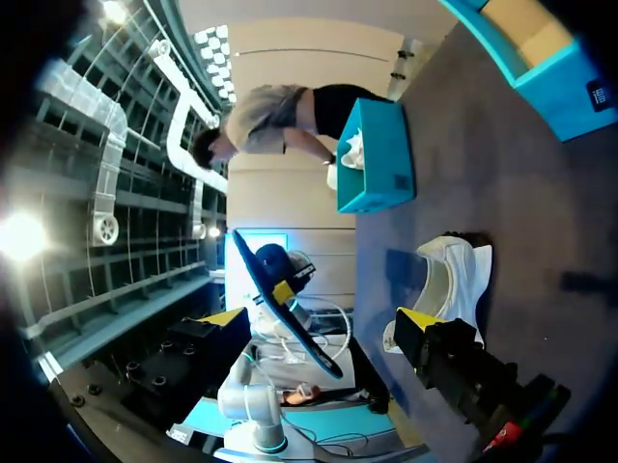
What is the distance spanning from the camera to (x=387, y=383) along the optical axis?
561 mm

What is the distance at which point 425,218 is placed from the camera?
1.467ft

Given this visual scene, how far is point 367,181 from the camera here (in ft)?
1.55

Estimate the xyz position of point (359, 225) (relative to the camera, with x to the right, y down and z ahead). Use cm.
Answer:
(18.2, -5.9, 100.1)

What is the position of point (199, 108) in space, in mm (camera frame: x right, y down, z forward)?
(-3377, -3516, 3966)

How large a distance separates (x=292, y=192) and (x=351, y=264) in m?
1.06

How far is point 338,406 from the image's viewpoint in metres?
2.05

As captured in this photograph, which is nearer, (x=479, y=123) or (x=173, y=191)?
(x=479, y=123)

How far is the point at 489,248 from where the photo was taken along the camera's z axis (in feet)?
0.79

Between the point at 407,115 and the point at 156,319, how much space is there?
20.249 feet

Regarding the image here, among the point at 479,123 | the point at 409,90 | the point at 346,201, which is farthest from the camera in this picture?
the point at 346,201

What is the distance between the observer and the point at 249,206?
6.917 ft

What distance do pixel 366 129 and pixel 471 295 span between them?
45.5 cm

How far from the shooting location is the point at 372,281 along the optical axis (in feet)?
2.69

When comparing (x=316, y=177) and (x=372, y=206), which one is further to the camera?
(x=316, y=177)

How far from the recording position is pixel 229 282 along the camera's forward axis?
1.86 metres

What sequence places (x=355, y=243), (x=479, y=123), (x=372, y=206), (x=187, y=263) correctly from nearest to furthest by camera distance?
(x=479, y=123), (x=372, y=206), (x=355, y=243), (x=187, y=263)

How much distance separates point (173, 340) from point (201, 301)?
7.38 m

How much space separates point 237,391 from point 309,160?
214.1 centimetres

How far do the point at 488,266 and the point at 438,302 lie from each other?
11.0 cm

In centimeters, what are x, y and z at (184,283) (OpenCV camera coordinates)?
(-423.9, 141.6, 509.5)

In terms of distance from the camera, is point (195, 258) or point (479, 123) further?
point (195, 258)

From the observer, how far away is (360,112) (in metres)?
0.48
